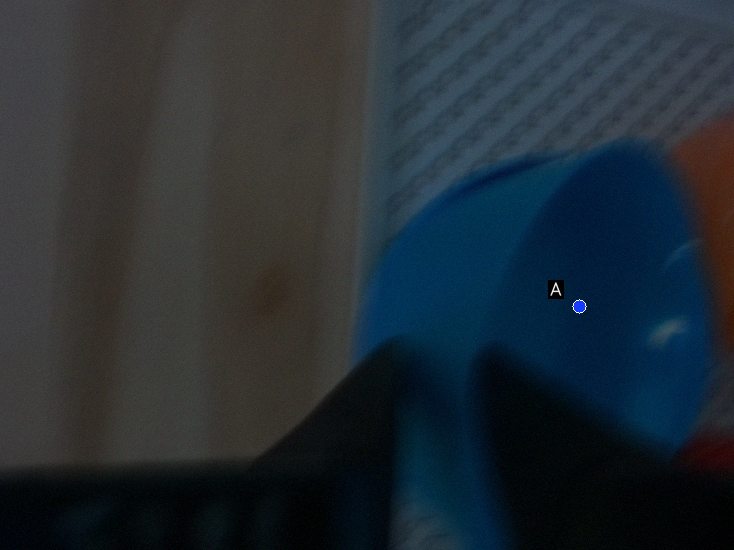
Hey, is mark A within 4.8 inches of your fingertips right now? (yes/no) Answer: Yes
